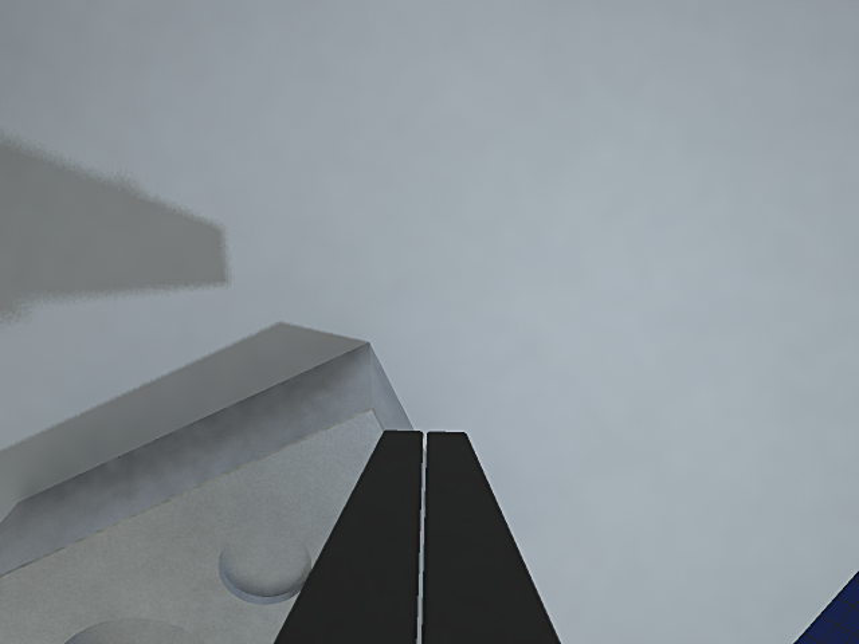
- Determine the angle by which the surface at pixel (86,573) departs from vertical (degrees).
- 90 deg
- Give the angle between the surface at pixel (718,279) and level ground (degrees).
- 0 deg
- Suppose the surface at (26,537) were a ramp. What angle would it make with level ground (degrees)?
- 90 deg
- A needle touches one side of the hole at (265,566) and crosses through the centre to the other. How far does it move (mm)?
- 24 mm
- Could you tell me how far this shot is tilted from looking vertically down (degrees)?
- 18 deg
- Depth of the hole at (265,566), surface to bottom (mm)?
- 3 mm
